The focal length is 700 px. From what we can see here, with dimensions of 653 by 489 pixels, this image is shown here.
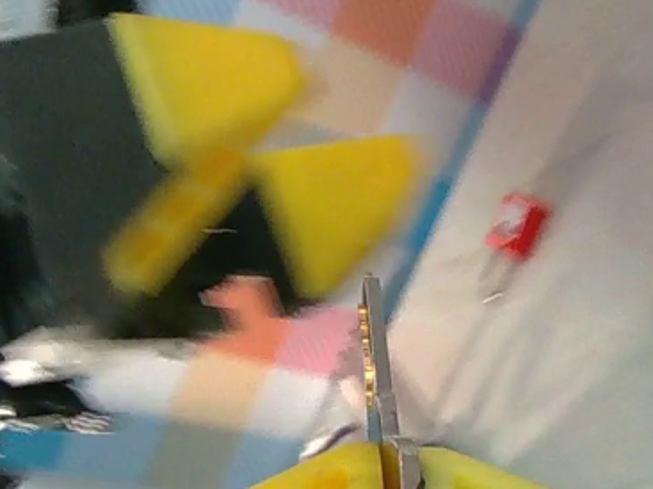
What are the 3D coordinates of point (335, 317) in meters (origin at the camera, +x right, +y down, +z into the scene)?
(0.011, 0.080, 0.781)

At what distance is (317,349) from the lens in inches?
31.05

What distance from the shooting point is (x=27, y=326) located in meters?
0.162

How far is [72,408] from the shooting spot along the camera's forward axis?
24.7 cm

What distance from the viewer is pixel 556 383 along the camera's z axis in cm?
47.9

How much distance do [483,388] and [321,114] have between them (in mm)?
308

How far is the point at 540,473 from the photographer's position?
0.470 m

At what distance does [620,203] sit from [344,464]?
0.438 meters

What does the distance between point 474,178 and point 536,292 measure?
165 mm

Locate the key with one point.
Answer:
(372, 361)

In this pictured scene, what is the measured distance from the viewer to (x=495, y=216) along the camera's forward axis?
60.3 centimetres

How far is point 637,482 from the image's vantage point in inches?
15.55

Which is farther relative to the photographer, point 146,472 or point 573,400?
point 146,472

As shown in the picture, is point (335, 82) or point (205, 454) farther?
point (205, 454)

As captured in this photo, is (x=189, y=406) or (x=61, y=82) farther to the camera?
(x=189, y=406)

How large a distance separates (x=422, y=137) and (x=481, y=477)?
667 mm

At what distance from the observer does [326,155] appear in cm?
23.1

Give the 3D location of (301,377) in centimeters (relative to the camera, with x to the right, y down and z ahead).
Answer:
(-2.6, 14.9, 79.5)
